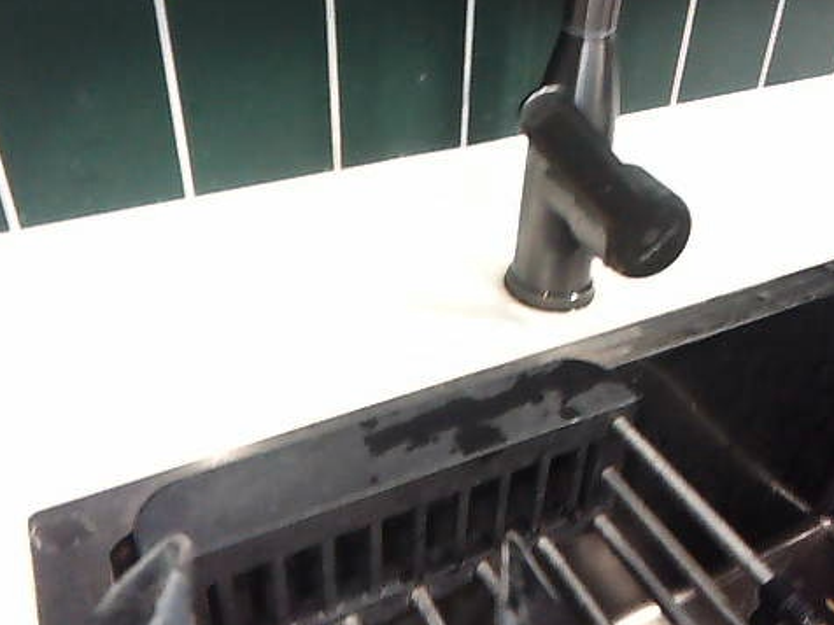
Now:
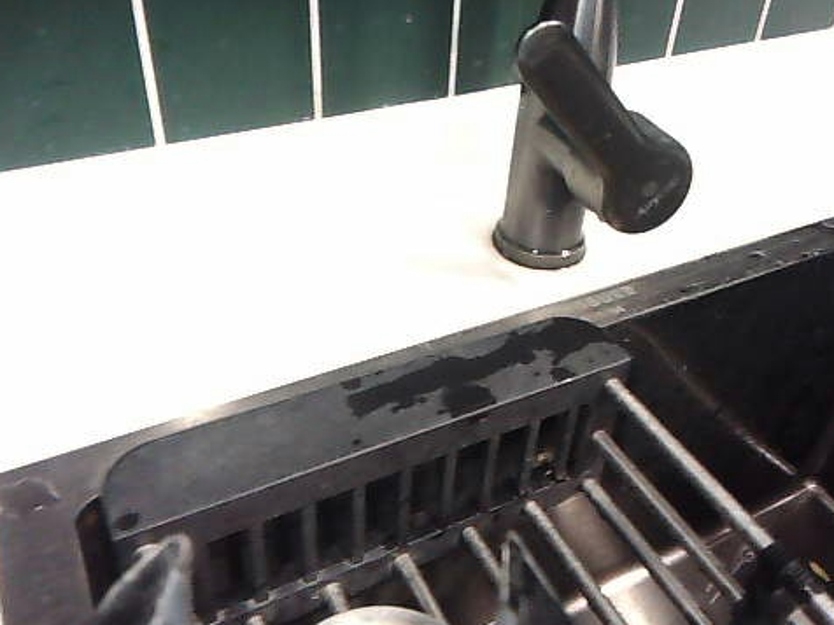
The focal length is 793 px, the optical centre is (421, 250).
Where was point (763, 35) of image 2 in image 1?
[766, 82]
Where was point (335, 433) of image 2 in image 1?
[353, 471]
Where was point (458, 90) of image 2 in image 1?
[470, 140]
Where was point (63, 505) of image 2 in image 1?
[99, 539]
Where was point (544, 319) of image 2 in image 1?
[553, 361]
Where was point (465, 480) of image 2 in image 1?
[478, 517]
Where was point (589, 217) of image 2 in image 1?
[596, 262]
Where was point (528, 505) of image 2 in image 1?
[540, 541]
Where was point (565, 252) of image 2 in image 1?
[574, 295]
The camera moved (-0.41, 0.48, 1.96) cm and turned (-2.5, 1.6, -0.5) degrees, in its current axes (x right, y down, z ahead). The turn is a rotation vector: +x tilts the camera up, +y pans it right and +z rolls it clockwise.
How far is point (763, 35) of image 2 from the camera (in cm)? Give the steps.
Same point in image 1: (766, 82)
Lens distortion: small
With the camera's turn undone = (766, 82) rotated by (2.5, -1.6, 0.5) degrees = (745, 51)
Shift in x = 745 - 763 = -18 px
Pixels from centre = 745 - 421 = 324 px
Depth = (focal length * move right - pixels from centre * move ahead) / shift = (793 * (-0.41) - 324 * 1.96) / (-18) = (-325.13 - 635.04) / (-18) = -960.17 / (-18) = 53.3 cm
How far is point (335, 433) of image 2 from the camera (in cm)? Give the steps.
Same point in image 1: (353, 471)
Lens distortion: small
With the camera's turn undone = (353, 471) rotated by (2.5, -1.6, 0.5) degrees = (330, 434)
Shift in x = 330 - 335 = -5 px, too small to triangulate
Depth ~ 29.4 cm
